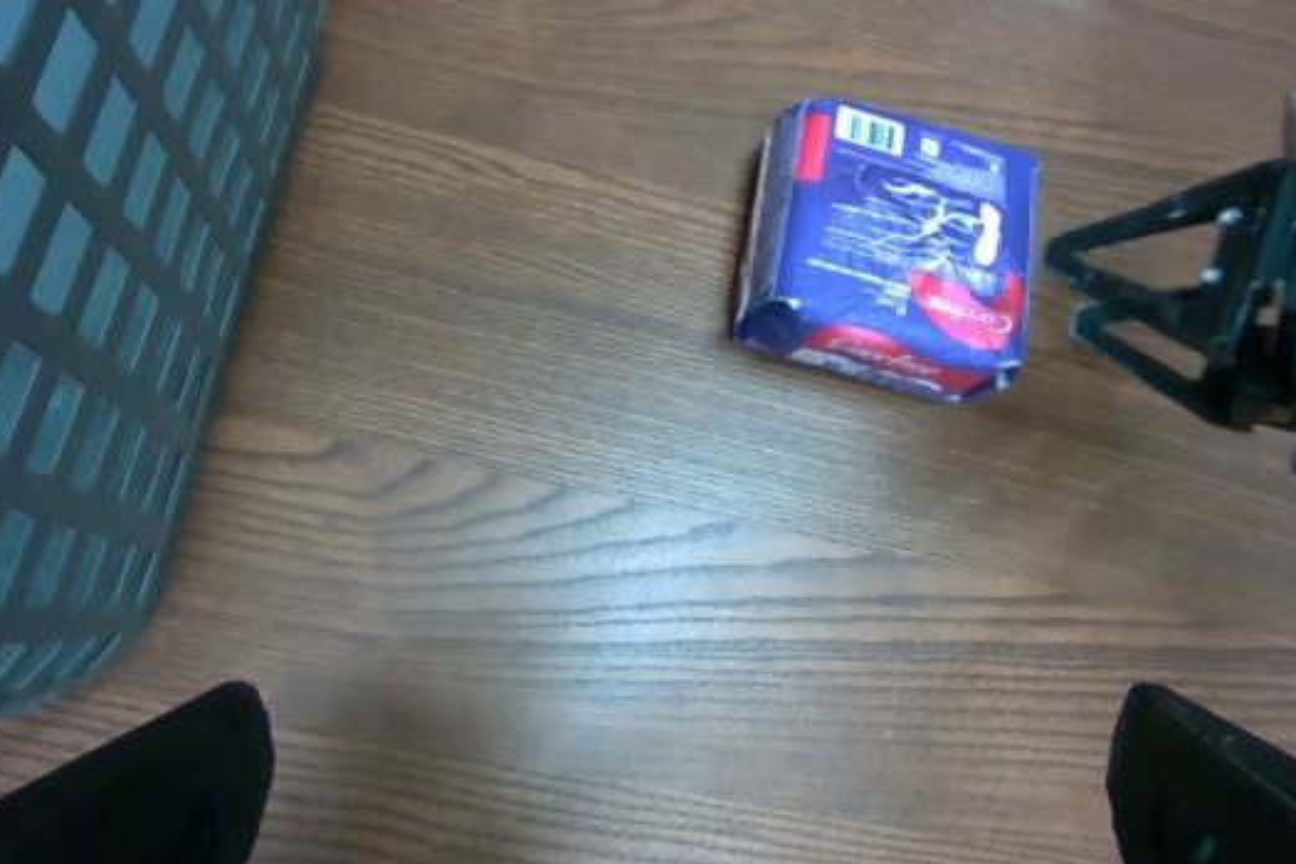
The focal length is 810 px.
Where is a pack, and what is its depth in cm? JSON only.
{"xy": [894, 243], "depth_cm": 35.9}
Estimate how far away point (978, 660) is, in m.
0.380
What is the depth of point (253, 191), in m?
0.321
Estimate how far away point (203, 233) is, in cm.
28.3
